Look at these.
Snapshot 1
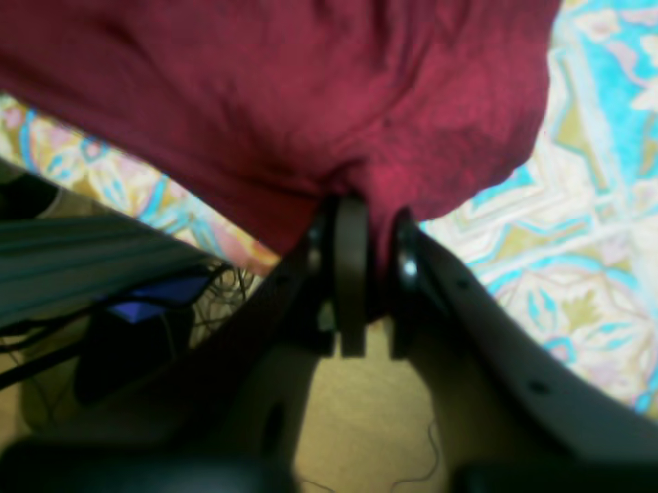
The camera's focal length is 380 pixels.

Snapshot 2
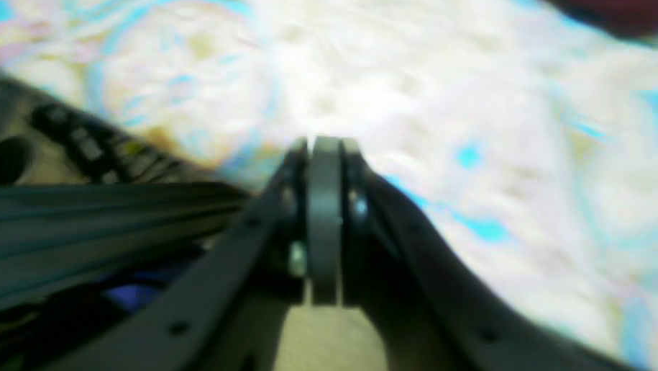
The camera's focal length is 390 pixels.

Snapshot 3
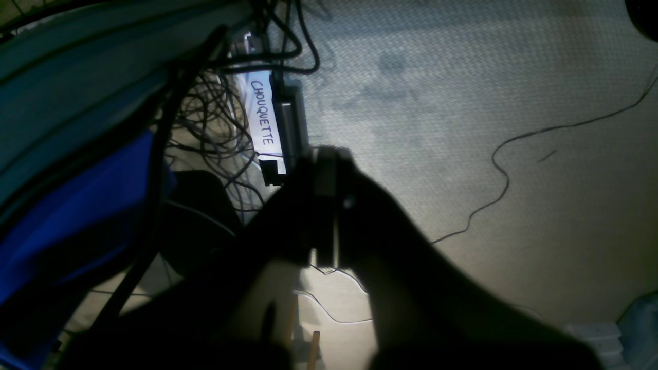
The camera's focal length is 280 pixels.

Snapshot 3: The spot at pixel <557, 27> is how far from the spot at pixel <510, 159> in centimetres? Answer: 27.5 centimeters.
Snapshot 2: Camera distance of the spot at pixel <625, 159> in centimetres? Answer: 14.7 centimeters.
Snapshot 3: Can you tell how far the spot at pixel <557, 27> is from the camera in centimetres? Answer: 50.7 centimeters.
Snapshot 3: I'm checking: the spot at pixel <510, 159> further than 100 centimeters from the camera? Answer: No.
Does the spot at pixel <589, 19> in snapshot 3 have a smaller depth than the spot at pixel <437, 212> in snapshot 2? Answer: No.
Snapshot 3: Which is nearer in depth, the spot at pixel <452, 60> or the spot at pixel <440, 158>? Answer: The spot at pixel <452, 60>.
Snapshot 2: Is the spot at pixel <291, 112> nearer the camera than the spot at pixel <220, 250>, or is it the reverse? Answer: The spot at pixel <220, 250>.
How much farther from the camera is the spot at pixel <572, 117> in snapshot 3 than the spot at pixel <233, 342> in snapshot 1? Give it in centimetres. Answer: 53.5 centimeters.
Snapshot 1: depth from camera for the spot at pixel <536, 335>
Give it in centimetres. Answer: 15.9 centimeters.
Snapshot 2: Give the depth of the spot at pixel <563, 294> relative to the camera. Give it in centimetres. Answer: 15.1 centimeters.
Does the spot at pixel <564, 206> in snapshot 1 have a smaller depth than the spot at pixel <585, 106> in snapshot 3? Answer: Yes.
